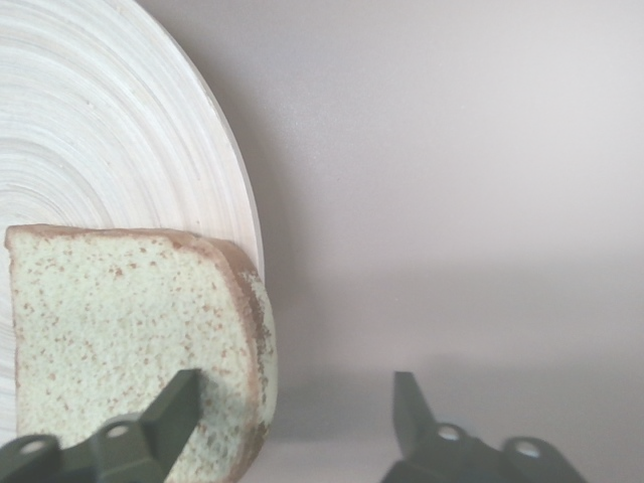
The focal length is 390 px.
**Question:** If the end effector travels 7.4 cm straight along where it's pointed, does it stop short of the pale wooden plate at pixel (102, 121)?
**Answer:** no

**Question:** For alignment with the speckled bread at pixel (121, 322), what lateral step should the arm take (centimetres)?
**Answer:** left: 7.6

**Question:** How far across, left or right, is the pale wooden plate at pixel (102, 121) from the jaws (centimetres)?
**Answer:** left: 9.3

